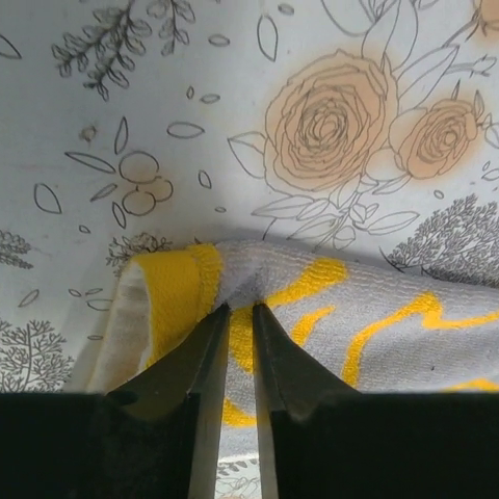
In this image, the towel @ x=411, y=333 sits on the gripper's right.
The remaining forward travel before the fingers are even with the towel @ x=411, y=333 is 1.8cm.
